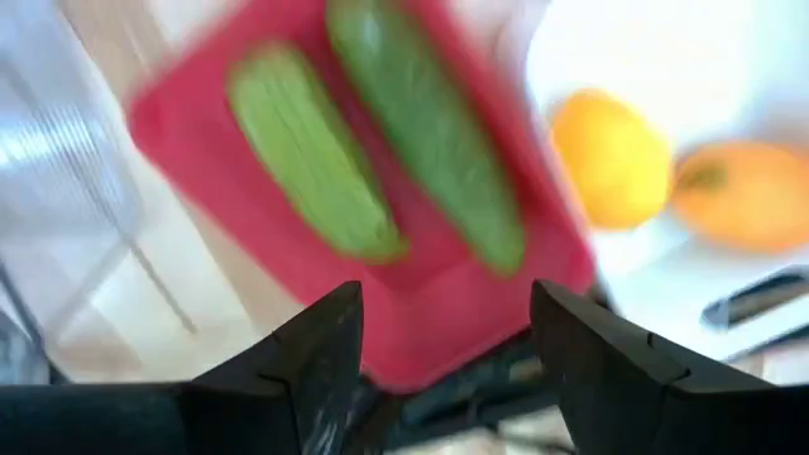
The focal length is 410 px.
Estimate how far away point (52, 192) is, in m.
0.227
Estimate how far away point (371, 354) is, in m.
0.220
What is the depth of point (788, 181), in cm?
20.1
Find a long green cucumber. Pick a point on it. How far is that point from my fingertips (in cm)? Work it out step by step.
Where the fingertips would meet: pixel (451, 302), depth ≈ 10.9 cm
Long green cucumber: pixel (413, 99), depth ≈ 17.8 cm
Forward = object depth - fingertip depth = 17.8 - 10.9 = 6.9 cm
Right of the fingertips ≈ -1.0 cm
Down from the fingertips ≈ -7.6 cm
Straight-line distance = √(forward² + right² + down²) = √(6.9² + (-1.0)² + (-7.6)²) = 10.3 cm
